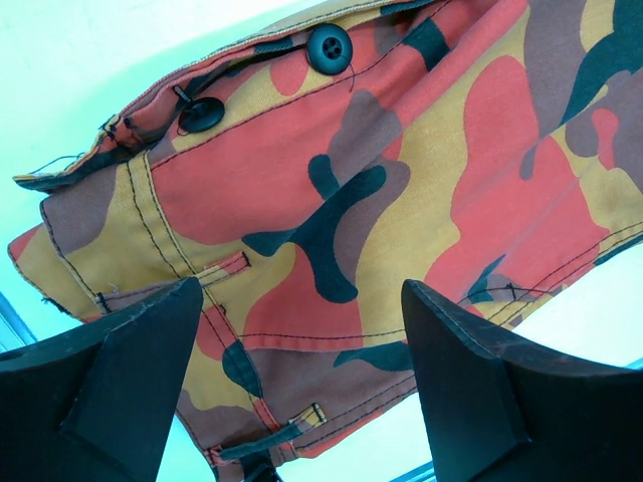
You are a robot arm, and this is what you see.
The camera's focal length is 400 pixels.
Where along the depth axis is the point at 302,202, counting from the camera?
About 15.2 cm.
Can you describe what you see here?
A camouflage-patterned garment in red, tan, brown and dark green, with dark buttons and stitched loops, lies on a pale surface between two black gripper fingers.
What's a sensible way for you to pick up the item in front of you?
Pinch a fold of the fabric gently
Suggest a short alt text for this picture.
Camouflage garment beneath gripper fingers
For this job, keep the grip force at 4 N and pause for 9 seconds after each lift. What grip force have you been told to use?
The grip force should be 4 N.
